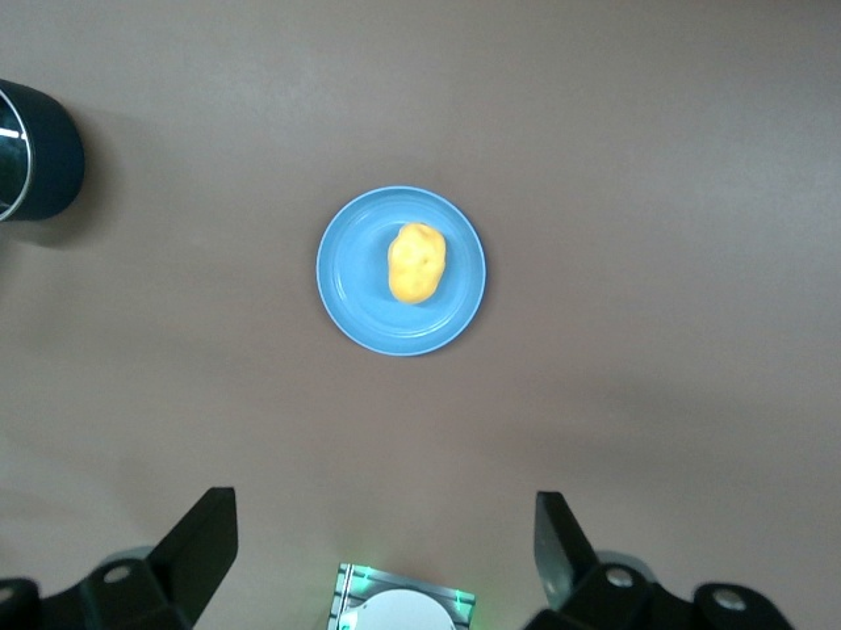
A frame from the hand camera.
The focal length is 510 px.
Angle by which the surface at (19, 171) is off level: 2 degrees
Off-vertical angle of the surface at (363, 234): 81 degrees
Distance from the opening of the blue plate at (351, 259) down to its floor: 1.3 cm
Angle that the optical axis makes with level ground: 77 degrees
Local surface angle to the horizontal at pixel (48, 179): 88 degrees
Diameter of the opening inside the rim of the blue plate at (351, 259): 18.6 cm
